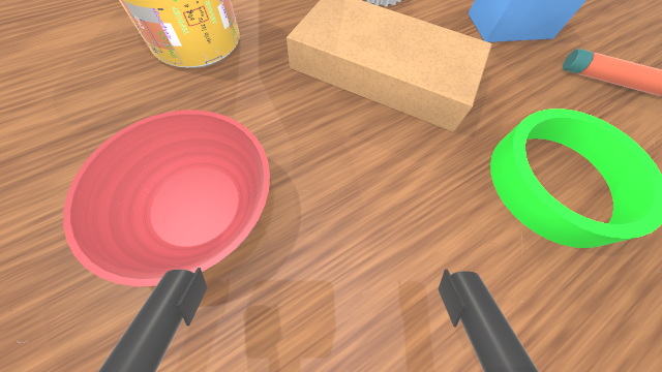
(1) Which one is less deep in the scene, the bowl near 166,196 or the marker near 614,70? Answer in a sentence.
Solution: Pretty sure it's the bowl.
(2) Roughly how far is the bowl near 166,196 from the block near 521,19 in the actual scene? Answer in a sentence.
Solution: I'd say 31.8 centimeters.
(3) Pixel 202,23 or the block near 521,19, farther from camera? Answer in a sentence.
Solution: The block near 521,19 is further away.
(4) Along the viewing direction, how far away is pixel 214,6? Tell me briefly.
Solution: 18.6 centimeters.
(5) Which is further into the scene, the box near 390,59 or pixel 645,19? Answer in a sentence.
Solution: Pixel 645,19 is the farther one.
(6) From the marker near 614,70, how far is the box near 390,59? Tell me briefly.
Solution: Estimated: 19.7 centimeters.
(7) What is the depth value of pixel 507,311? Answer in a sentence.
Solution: Pixel 507,311 sits about 14.5 centimeters away.
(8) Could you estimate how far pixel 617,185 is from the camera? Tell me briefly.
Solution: Estimated at 17.9 centimeters.
